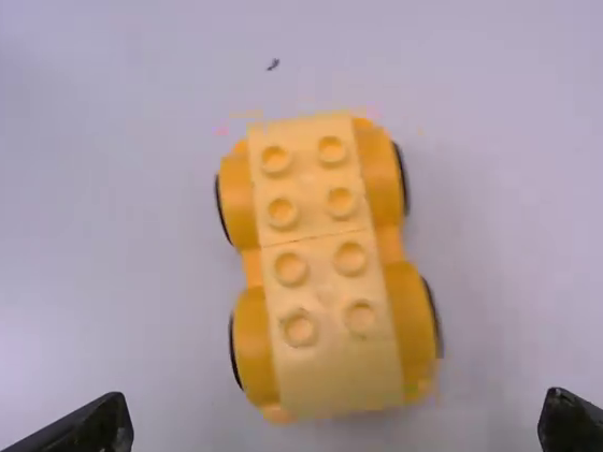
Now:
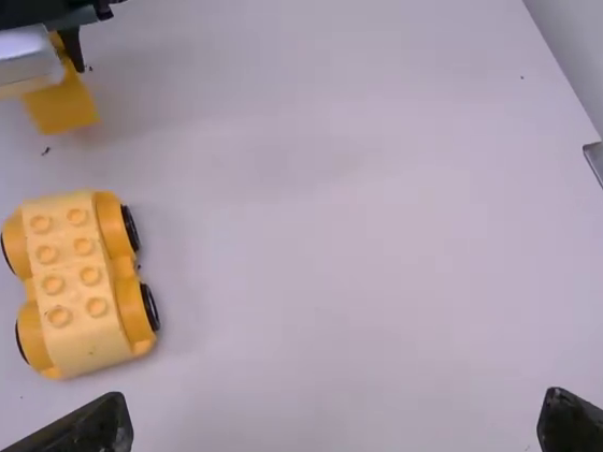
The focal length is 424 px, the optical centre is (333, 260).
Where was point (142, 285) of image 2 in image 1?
[420, 278]
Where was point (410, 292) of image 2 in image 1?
out of view
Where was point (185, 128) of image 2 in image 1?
[469, 24]
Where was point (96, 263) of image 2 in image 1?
[361, 235]
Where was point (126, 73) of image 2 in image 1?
out of view
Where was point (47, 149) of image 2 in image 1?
[275, 62]
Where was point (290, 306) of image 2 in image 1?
out of view
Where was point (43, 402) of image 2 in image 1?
[256, 442]
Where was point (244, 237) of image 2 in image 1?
[571, 207]
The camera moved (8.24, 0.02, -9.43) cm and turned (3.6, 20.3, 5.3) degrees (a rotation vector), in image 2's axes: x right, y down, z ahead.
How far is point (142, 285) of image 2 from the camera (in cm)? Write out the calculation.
Same point in image 1: (420, 278)
Lens distortion: small
Without the rotation = (420, 278) rotated by (-3.6, -20.3, -5.3) degrees = (271, 304)
Shift in x = 271 - 142 = 129 px
Pixels from centre = 271 - 333 = -62 px
Depth = (focal length * move right - pixels from centre * move ahead) / shift = (424 * 8.24 - (-62) * (-9.43)) / 129 = (3493.76 - 584.66) / 129 = 2909.1 / 129 = 22.6 cm
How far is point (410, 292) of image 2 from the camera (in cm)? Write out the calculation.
Same point in image 1: out of view, so can't triangulate
Depth by eye ≈ 28.2 cm
